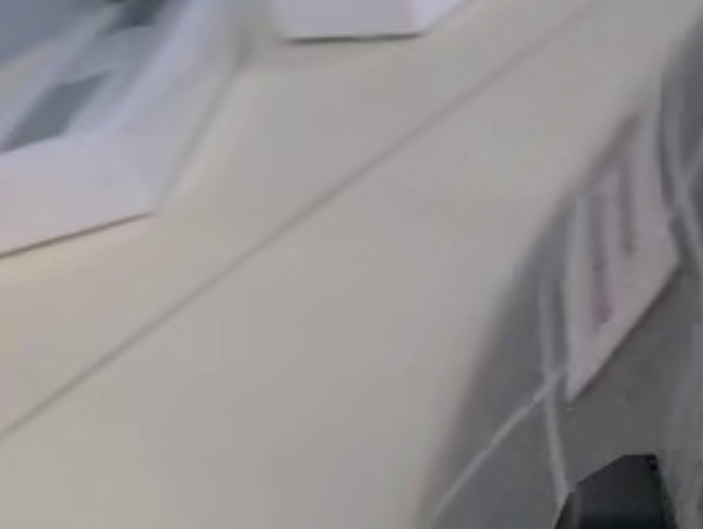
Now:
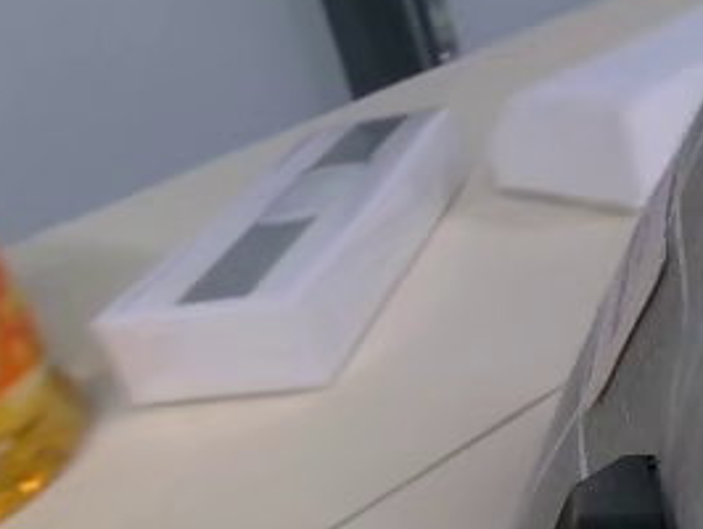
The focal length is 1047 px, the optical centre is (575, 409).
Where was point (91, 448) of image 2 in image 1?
out of view
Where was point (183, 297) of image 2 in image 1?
[0, 147]
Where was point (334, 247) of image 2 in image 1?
[138, 89]
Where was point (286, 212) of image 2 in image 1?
[81, 72]
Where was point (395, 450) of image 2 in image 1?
[229, 242]
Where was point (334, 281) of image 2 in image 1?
[144, 118]
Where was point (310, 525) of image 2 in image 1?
[164, 305]
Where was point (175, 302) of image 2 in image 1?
out of view
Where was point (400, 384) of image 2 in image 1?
[223, 198]
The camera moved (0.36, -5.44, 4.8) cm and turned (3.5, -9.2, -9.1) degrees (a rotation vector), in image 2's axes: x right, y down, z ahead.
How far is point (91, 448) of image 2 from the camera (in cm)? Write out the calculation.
Match in image 1: out of view, so can't triangulate
Estimated depth ≈ 32.6 cm
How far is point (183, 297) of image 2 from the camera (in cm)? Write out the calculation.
Match in image 1: (0, 147)
Lens distortion: too large to triangulate
Estimated depth ≈ 32.5 cm
